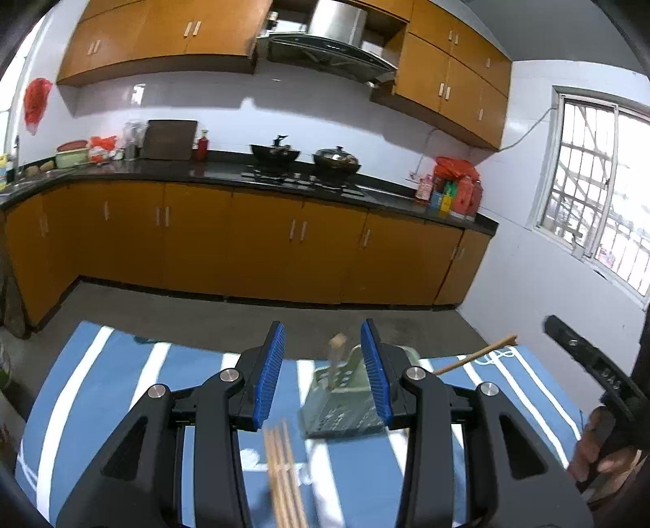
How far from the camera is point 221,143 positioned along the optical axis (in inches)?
59.92

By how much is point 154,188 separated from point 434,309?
221.0 cm

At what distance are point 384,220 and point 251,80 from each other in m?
1.35

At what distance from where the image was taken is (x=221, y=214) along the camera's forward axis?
1.22 metres

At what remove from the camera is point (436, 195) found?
189.7cm

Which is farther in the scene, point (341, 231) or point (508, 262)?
point (508, 262)

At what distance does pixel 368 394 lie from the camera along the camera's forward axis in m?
0.25

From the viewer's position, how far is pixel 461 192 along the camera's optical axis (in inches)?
68.07

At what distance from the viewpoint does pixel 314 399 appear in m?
0.27

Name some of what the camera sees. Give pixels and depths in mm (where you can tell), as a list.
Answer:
- wooden chopstick (335, 358)
- blue striped tablecloth (102, 386)
- barred window (601, 195)
- green perforated utensil holder (341, 410): 260 mm

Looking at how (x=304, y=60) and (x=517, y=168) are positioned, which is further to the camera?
(x=517, y=168)

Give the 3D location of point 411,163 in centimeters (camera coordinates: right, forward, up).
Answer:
(73.5, 189.8, 84.4)

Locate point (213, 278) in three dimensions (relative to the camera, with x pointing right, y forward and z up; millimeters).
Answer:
(-654, 1375, -88)

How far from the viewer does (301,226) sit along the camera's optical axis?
1355mm

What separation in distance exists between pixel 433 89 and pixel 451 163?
0.72 metres

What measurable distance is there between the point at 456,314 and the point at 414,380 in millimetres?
2294

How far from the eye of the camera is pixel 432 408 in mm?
61

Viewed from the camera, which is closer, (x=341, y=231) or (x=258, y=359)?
(x=258, y=359)
